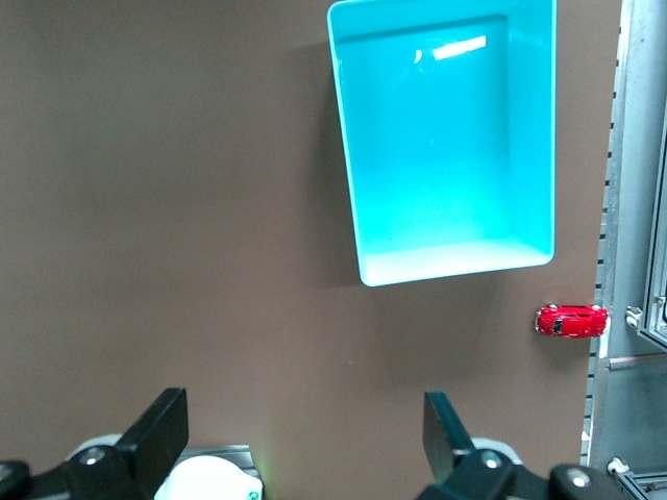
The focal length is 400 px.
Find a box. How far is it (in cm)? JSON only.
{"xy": [449, 145], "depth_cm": 55.6}
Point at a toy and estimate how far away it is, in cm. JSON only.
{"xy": [570, 320], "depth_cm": 60.1}
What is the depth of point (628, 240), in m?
1.38
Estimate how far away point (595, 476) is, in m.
0.09
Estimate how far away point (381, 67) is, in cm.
52.8
